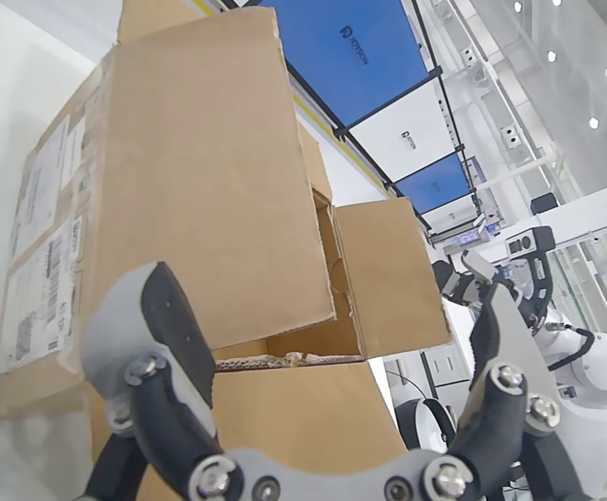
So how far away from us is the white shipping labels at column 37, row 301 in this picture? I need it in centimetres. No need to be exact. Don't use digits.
Twenty centimetres
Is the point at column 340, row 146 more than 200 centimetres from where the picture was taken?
Yes
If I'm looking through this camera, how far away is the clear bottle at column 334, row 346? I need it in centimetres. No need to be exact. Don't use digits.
No clear bottle in view
